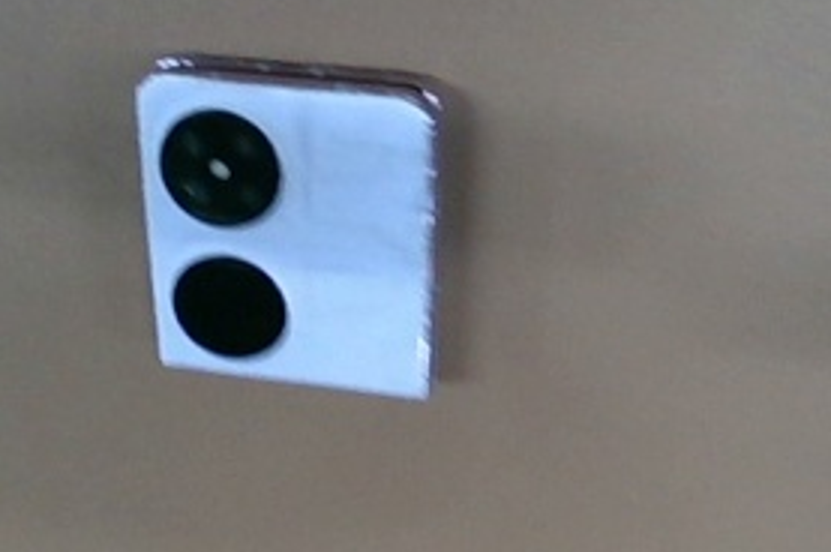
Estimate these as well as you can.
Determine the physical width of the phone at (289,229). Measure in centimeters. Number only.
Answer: 7.5
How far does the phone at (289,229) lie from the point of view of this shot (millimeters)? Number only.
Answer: 286
